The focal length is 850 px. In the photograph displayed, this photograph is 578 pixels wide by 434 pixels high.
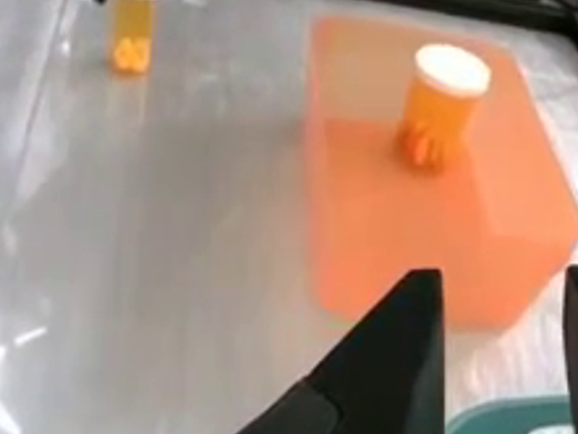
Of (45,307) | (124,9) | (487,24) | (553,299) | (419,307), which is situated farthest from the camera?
(487,24)

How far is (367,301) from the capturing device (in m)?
0.41

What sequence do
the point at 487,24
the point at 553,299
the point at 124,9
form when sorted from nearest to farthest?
the point at 553,299
the point at 124,9
the point at 487,24

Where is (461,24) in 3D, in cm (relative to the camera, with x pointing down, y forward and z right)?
(-15.1, 65.7, 13.6)

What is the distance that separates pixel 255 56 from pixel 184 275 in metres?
0.20

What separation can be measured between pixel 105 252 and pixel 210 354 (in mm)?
74

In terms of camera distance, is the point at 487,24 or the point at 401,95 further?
the point at 487,24

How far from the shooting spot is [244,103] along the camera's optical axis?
1.713 feet

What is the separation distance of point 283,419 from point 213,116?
1.459 ft

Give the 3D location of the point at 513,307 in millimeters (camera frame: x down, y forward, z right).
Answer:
(44, 408, 109)

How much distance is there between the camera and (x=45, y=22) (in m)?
0.54

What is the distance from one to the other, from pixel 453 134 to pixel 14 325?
0.826 ft

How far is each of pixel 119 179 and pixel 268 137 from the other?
91 millimetres

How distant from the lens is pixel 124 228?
429 millimetres

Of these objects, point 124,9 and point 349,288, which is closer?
point 349,288

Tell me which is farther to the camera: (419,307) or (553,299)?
(553,299)

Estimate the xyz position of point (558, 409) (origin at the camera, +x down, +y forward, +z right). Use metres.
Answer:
(0.066, 0.286, 0.092)

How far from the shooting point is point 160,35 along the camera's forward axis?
55.9 centimetres

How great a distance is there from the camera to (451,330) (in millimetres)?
416

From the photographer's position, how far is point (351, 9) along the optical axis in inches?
25.11

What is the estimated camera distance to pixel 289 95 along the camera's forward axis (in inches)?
21.16

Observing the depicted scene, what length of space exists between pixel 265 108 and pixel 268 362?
188 millimetres

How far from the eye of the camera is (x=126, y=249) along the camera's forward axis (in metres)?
0.42
